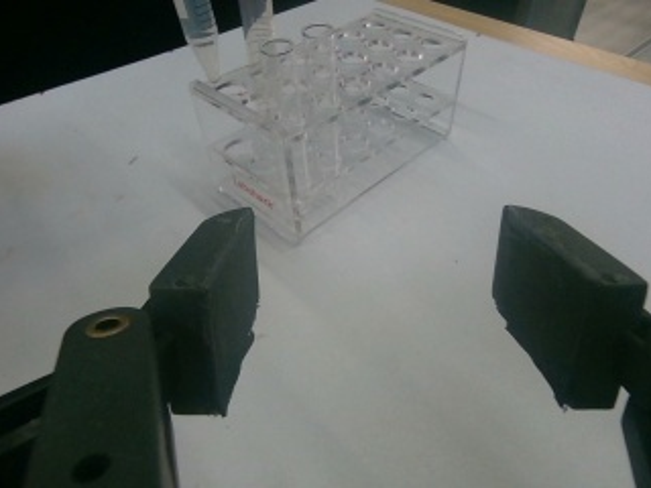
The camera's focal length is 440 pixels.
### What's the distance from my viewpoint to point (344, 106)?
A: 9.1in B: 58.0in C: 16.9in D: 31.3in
A

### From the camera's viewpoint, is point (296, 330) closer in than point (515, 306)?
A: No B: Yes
A

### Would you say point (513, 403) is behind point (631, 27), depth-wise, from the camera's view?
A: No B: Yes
A

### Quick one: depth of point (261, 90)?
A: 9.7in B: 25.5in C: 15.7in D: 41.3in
A

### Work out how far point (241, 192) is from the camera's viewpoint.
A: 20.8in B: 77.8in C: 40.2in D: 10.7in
D

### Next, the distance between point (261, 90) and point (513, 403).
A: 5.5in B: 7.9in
B

